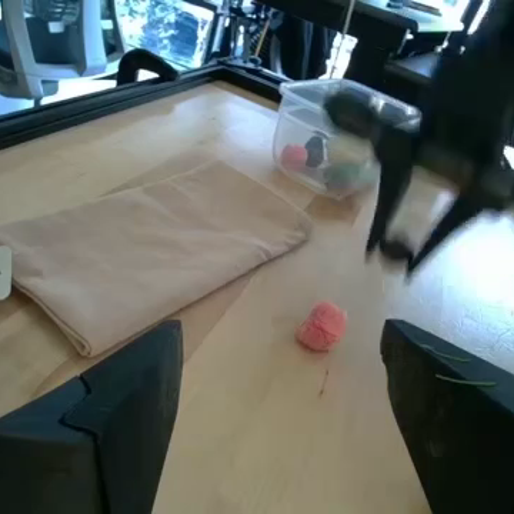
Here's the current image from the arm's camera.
(1) quick check: the folded tan cloth at pixel (156, 243) to the left of gripper? Return a boolean.
Solution: True
(2) Would the gripper's fingertips be short of the folded tan cloth at pixel (156, 243) after a 9 cm push forward? Return a boolean.
Solution: True
